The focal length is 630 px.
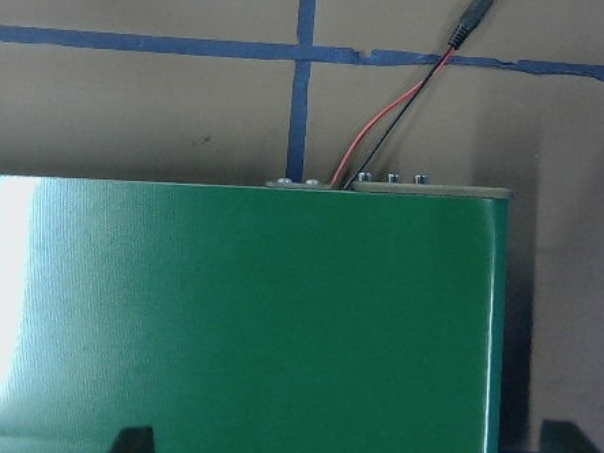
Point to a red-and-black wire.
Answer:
(421, 87)

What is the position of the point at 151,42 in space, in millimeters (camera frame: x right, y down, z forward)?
(-93, -113, 387)

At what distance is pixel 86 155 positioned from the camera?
387mm

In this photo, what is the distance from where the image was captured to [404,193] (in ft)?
1.035

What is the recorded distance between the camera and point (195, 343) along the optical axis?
12.49 inches

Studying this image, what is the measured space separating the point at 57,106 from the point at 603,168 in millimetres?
337

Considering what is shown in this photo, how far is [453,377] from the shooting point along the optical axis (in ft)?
1.040

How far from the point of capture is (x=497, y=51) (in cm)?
38.6

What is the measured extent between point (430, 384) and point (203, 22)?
0.249m

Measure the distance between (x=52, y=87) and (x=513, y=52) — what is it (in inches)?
11.19

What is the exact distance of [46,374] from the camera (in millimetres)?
318

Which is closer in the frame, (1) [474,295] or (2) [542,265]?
(1) [474,295]

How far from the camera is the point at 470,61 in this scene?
1.265 ft

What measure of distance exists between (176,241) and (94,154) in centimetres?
10.9

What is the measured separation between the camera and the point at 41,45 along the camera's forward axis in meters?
0.387

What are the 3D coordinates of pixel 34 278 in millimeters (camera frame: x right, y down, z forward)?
(-134, 26, 317)

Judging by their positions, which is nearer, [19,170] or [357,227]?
[357,227]
